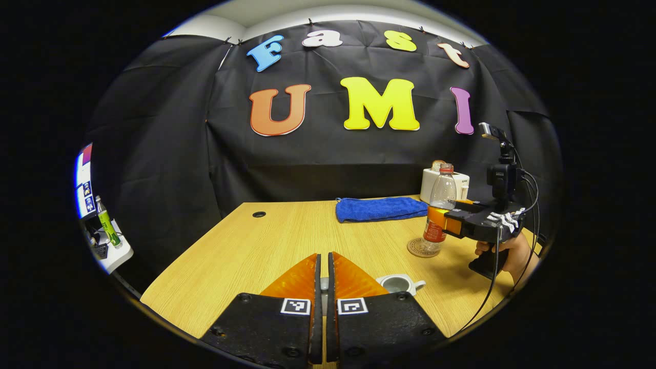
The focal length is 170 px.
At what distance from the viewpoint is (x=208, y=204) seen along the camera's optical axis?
2.133 ft

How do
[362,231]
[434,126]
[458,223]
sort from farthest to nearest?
[434,126] > [362,231] > [458,223]

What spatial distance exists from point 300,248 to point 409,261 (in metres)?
0.264

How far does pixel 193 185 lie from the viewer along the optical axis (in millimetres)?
571

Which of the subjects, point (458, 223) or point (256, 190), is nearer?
point (458, 223)

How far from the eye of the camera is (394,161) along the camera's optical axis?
2.145 ft

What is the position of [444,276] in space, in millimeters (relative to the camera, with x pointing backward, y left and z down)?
(-224, -243, 209)

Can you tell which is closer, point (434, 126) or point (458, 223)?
point (458, 223)

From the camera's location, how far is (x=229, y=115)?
0.634 metres

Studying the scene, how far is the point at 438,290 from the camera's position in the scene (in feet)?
0.628

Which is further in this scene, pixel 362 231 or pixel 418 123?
pixel 418 123

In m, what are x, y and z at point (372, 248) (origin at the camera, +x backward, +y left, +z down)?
(-0.374, -0.115, 0.173)

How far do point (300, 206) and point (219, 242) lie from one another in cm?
36.8

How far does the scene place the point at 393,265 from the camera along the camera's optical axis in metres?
0.300

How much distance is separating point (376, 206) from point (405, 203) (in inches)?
4.58

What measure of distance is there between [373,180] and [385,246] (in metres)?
0.378

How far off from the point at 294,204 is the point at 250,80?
2.544 ft

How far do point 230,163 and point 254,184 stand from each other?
0.584 feet

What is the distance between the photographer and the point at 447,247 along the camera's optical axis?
1.048 ft

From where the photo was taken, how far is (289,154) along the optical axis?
26.38 inches

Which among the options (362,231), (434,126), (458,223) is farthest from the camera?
(434,126)

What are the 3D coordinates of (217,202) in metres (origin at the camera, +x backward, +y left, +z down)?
(-0.704, 0.557, 0.085)

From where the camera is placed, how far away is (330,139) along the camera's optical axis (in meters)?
0.657
